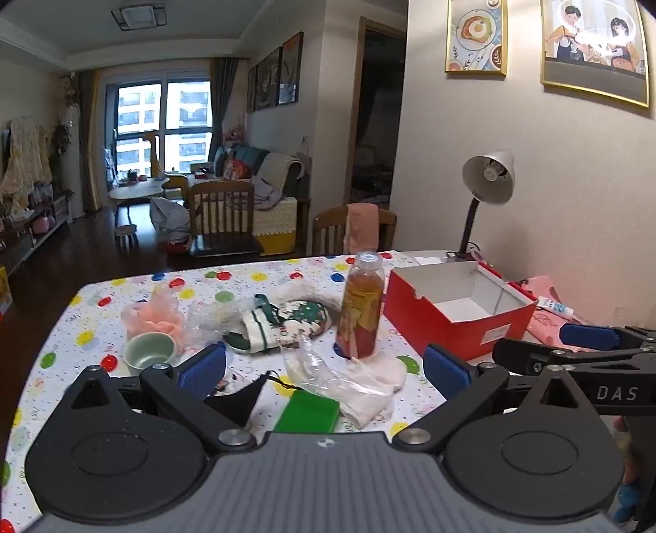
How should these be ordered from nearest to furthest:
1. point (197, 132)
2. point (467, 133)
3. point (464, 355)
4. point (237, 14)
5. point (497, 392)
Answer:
point (497, 392)
point (464, 355)
point (467, 133)
point (237, 14)
point (197, 132)

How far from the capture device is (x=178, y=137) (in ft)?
12.928

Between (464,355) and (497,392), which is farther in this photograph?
(464,355)

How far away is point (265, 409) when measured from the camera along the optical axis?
15.66 inches

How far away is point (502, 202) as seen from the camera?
0.634 m

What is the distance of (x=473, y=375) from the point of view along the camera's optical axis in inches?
3.54

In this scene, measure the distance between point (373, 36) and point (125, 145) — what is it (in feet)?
12.300

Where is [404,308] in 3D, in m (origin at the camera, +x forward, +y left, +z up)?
(0.569, -0.151, -0.072)

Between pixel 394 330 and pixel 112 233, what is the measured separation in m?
3.426

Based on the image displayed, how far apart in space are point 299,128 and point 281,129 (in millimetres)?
459

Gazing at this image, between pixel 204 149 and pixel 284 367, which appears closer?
pixel 284 367

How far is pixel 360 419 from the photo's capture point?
37.8 cm

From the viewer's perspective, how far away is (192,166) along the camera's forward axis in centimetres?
403.8

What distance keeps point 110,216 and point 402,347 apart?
13.862 ft

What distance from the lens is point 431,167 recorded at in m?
1.152

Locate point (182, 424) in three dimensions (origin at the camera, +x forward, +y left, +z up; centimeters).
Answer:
(6.3, 3.5, -3.8)

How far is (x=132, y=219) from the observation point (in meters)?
3.170

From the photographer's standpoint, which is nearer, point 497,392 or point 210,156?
point 497,392

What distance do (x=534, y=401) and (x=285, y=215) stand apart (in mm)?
2126

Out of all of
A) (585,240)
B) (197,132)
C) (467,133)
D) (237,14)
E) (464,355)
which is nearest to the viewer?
(464,355)

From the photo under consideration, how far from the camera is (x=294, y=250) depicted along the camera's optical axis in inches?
90.42

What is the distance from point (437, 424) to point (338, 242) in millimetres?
1346

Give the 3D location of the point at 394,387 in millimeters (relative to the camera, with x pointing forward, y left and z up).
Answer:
(437, -106, -178)
